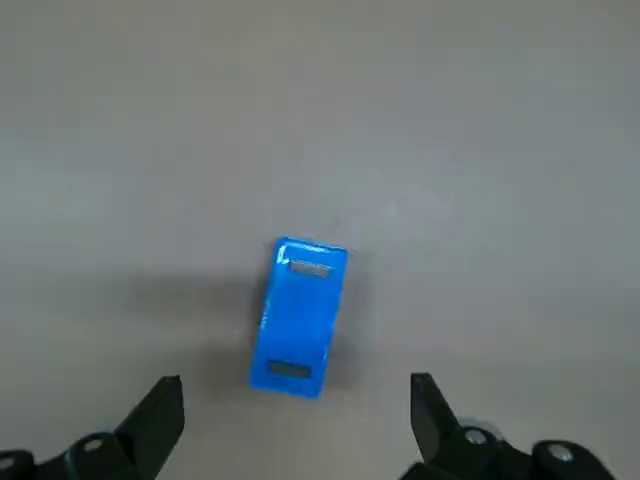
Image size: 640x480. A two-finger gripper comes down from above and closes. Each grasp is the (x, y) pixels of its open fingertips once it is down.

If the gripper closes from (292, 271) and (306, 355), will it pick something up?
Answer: No

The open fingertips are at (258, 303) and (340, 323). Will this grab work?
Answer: Yes

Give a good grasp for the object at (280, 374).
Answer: [[252, 303], [346, 322]]

